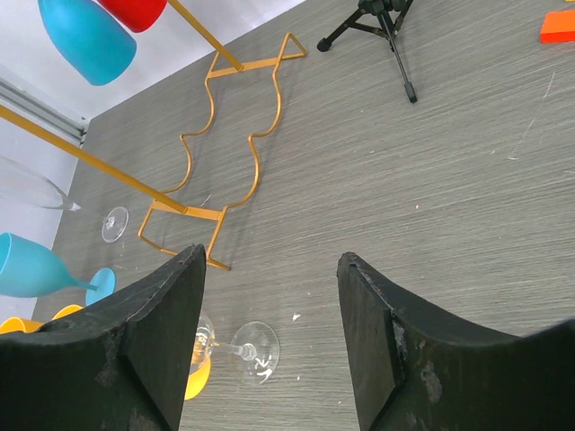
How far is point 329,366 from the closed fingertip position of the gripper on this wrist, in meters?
0.27

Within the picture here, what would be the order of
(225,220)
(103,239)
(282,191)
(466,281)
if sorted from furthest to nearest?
(103,239), (225,220), (282,191), (466,281)

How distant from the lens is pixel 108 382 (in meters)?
0.07

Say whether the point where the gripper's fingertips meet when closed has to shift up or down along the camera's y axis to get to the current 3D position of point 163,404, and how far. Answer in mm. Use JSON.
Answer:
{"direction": "down", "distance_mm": 31}

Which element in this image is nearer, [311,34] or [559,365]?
[559,365]

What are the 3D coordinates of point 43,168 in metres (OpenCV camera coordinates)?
(-0.569, -0.110, 0.884)

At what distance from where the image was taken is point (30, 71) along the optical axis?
811 mm

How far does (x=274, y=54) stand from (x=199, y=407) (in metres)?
0.52

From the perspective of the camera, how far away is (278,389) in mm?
400

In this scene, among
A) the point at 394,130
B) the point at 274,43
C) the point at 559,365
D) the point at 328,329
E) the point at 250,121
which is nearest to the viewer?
the point at 559,365

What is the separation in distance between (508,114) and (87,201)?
739 mm

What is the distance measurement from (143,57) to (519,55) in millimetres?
664

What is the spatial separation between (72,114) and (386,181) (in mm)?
837

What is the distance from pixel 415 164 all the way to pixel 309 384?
25.1 cm

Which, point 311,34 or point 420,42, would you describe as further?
point 311,34

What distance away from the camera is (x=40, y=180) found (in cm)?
57.3

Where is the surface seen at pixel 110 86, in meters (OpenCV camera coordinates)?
(-0.393, -0.285, 0.845)

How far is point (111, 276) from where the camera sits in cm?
62.8

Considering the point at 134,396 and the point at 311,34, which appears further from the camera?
the point at 311,34

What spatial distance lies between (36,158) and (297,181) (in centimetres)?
70.7

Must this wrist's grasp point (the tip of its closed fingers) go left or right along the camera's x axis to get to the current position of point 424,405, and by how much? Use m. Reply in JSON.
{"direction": "right", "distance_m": 0.030}

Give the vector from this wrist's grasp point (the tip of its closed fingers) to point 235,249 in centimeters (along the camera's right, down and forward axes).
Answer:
(-6.1, 2.7, 35.7)

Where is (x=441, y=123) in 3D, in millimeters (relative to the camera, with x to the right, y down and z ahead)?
(165, -98, 418)

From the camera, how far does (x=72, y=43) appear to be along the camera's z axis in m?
0.44

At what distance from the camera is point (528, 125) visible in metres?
0.37

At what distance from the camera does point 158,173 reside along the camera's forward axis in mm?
674

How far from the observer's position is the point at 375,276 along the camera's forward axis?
0.378ft
